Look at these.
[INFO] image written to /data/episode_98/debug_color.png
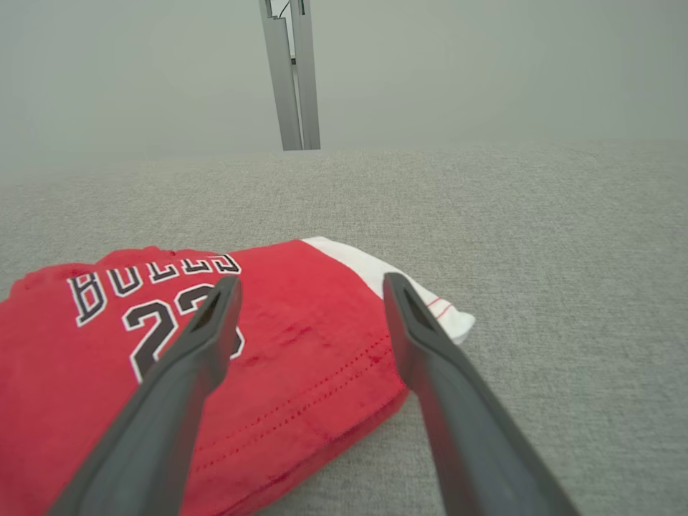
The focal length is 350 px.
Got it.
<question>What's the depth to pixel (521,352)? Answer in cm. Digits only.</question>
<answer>16.9</answer>
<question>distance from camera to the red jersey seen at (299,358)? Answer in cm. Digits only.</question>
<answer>12.4</answer>
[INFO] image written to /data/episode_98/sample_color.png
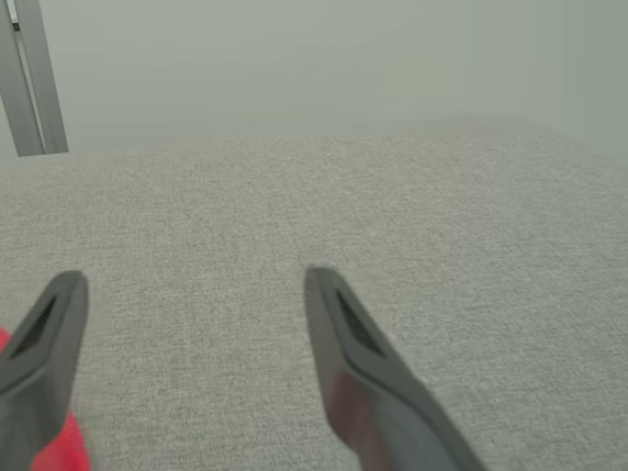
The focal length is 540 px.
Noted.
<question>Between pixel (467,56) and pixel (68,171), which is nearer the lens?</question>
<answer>pixel (68,171)</answer>
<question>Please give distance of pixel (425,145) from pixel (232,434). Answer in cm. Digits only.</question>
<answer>32.1</answer>
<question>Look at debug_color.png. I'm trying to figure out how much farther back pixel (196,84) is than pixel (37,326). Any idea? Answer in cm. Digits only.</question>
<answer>51.0</answer>
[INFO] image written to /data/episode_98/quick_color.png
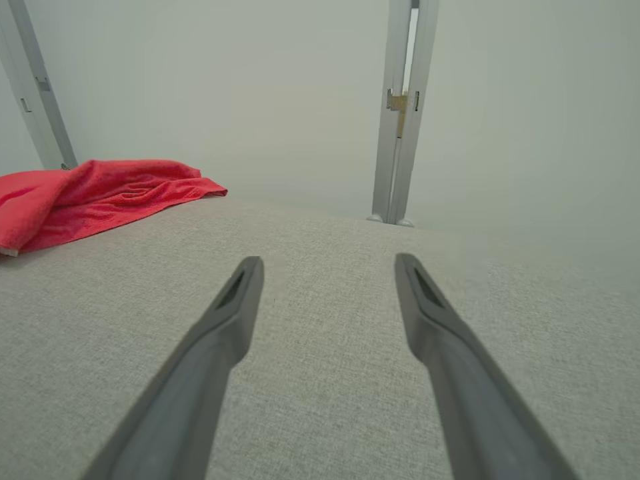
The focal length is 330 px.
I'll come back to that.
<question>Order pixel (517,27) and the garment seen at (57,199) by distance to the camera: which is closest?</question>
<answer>garment seen at (57,199)</answer>
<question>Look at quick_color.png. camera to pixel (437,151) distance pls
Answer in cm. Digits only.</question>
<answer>64.3</answer>
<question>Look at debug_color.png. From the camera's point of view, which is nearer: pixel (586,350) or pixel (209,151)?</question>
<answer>pixel (586,350)</answer>
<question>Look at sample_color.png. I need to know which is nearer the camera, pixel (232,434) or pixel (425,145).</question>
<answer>pixel (232,434)</answer>
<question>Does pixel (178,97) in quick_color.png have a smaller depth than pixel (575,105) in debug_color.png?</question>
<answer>No.</answer>
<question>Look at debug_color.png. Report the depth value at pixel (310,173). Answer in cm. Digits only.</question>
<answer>31.4</answer>
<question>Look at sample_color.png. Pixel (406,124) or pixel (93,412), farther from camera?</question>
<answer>pixel (406,124)</answer>
